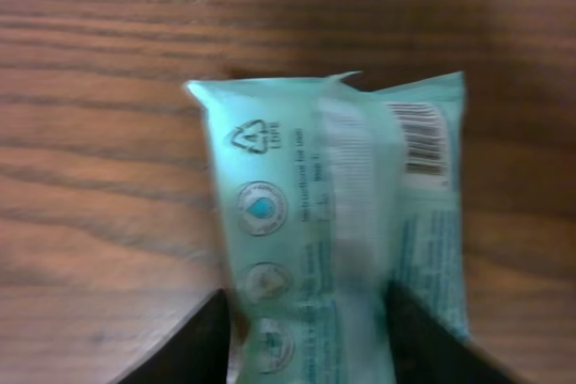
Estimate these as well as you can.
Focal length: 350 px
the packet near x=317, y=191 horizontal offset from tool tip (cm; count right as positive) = 0.5
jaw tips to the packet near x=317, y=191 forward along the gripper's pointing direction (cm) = 0.7
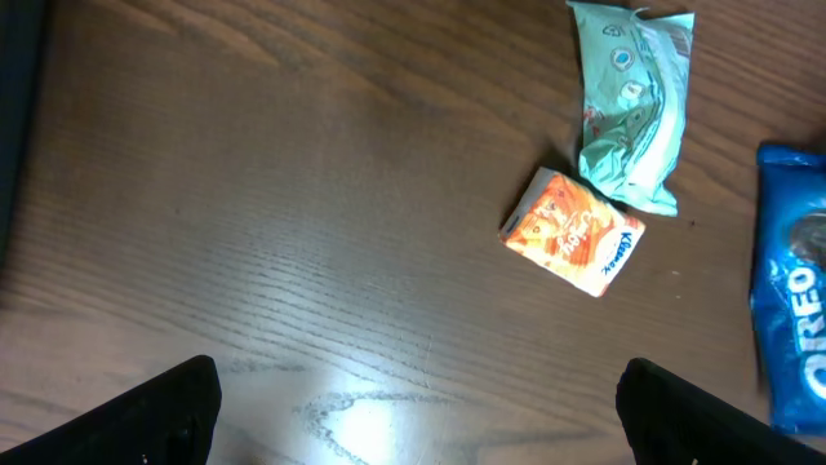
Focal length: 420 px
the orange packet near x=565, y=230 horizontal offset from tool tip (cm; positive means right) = 8.9
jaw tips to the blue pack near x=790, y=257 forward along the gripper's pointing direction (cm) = 17.3
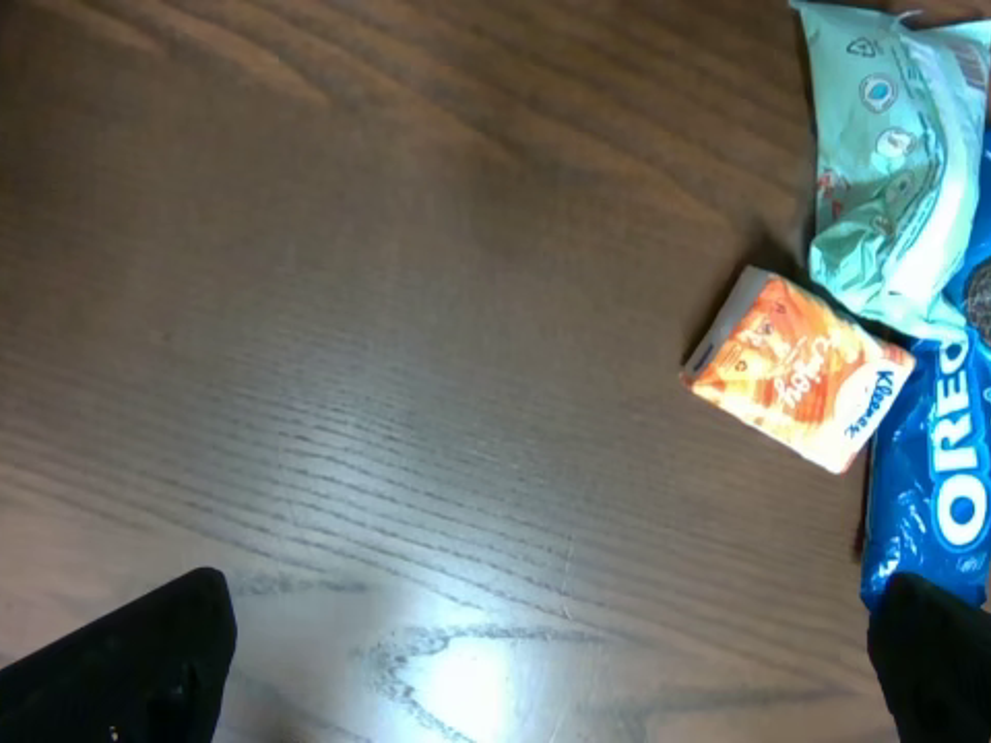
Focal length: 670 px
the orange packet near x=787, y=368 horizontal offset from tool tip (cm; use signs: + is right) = 8.9
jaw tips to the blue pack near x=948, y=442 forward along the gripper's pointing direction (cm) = 15.2
